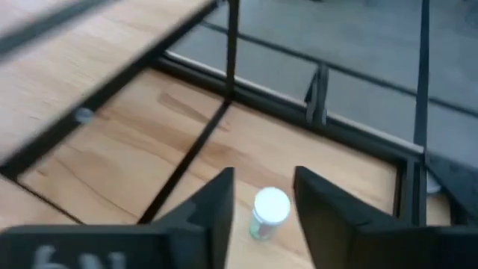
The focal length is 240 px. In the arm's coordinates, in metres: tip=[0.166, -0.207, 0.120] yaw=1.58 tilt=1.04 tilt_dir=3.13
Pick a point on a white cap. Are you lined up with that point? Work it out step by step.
White cap: pixel (270, 213)
Where the gripper would land if lowered straight down: (248, 250)
Error right in the image ≈ 0.012 m
Error up in the image ≈ 0.011 m
Image right, in the arm's axes = (cos(yaw), sin(yaw)) = (cos(1.58), sin(1.58)) = (-0.009, 1.000)
Image up, in the arm's axes = (-sin(yaw), cos(yaw)) = (-1.000, -0.009)
Move = error right · image right + error up · image up = 0.012 · (-0.009, 1.000) + 0.011 · (-1.000, -0.009) = (-0.011, 0.012) m
Target = tip + move = (0.166, -0.207) + (-0.011, 0.012) = (0.155, -0.195) m
Length of the move = √((-0.011)² + 0.012²) = 0.016 m
Lined up (within 0.02 m)? 0.016 < 0.02, so yes
